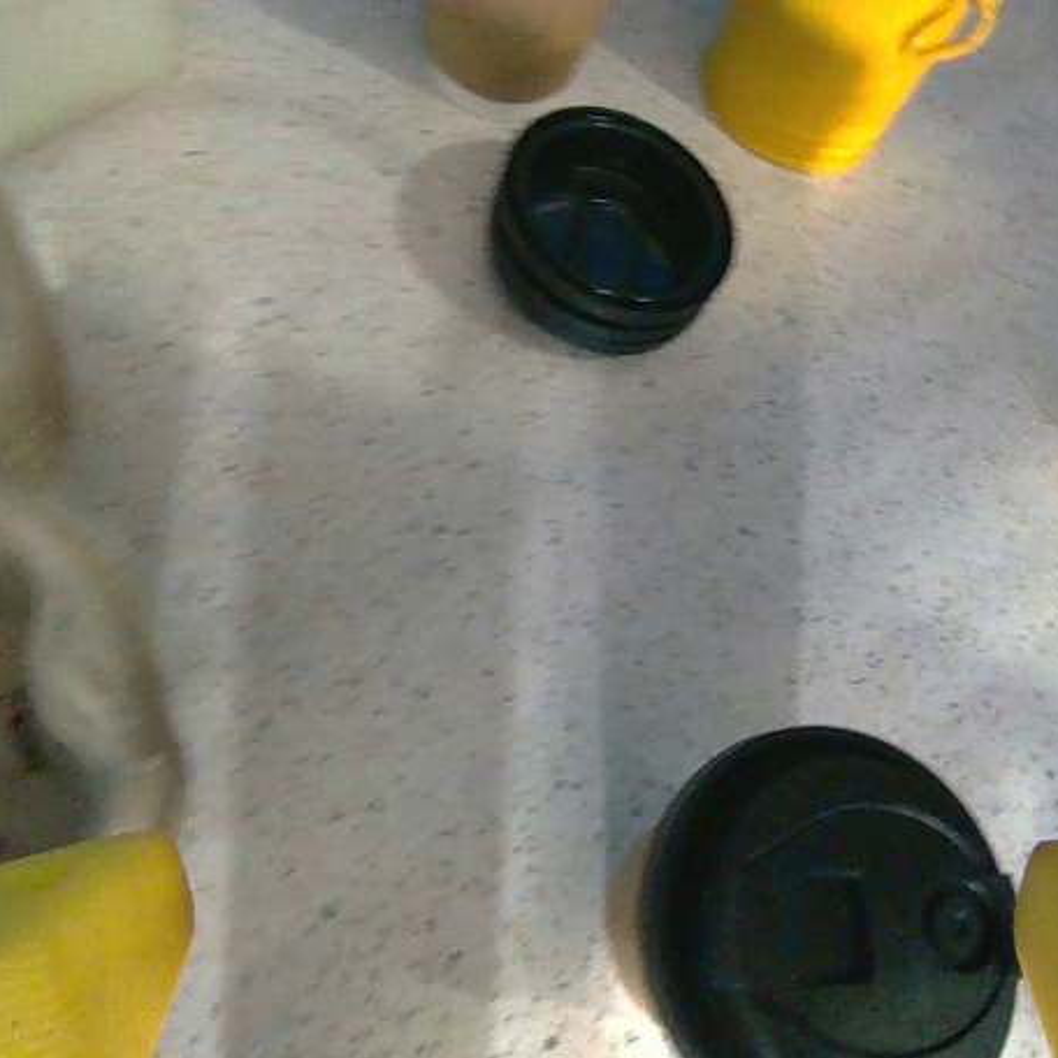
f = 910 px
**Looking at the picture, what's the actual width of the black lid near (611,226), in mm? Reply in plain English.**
About 84 millimeters, judging by the image.

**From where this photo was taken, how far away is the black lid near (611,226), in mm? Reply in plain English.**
Depth: 341 millimeters.

